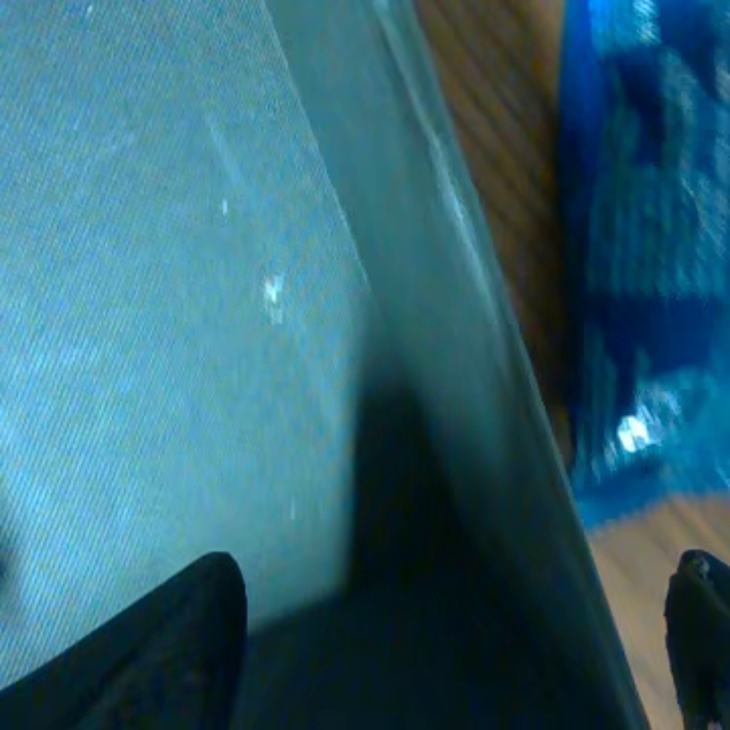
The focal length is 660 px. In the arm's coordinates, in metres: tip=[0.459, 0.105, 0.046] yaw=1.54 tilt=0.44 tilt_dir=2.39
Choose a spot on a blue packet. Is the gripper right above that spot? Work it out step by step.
Blue packet: pixel (686, 264)
Spot straight below the gripper: (377, 497)
Gap right in the image ≈ 0.051 m
Gap up in the image ≈ 0.050 m
Image right, in the arm's axes = (cos(yaw), sin(yaw)) = (cos(1.54), sin(1.54)) = (0.031, 1.000)
Image up, in the arm's axes = (-sin(yaw), cos(yaw)) = (-1.000, 0.031)
Move = gap right × image right + gap up × image up = 0.051 × (0.031, 1.000) + 0.050 × (-1.000, 0.031) = (-0.048, 0.053) m
Target = tip + move = (0.459, 0.105) + (-0.048, 0.053) = (0.411, 0.158) m
Length of the move = √((-0.048)² + 0.053²) = 0.072 m
Lined up (within 0.02 m)? 0.072 ≥ 0.02, so no
